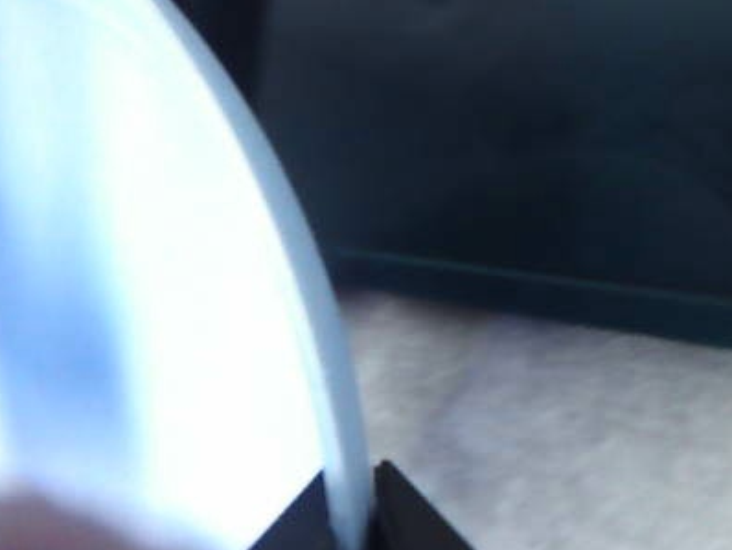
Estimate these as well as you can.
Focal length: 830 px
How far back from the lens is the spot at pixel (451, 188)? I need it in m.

approx. 0.233m

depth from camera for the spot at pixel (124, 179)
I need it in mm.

approx. 156mm

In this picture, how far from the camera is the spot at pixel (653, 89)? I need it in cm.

approx. 20.0cm

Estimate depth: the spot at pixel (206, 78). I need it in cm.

approx. 10.1cm

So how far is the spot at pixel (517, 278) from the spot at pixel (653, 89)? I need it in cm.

approx. 5.6cm

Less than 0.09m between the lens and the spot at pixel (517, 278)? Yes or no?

no

